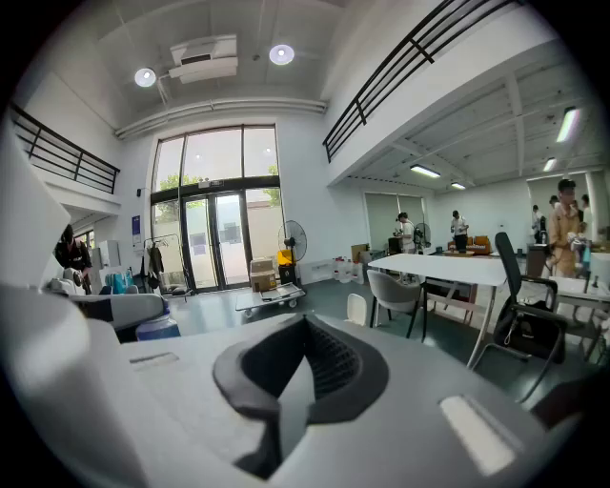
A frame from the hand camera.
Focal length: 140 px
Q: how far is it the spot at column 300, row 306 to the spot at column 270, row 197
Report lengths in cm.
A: approx. 277.5 cm
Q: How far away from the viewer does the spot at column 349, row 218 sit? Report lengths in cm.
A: approx. 394.9 cm
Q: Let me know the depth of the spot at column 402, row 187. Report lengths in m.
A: approx. 4.725 m
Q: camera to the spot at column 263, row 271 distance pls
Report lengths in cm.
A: approx. 303.7 cm
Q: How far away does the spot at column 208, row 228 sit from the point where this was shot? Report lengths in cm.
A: approx. 321.2 cm
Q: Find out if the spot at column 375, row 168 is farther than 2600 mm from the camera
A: yes
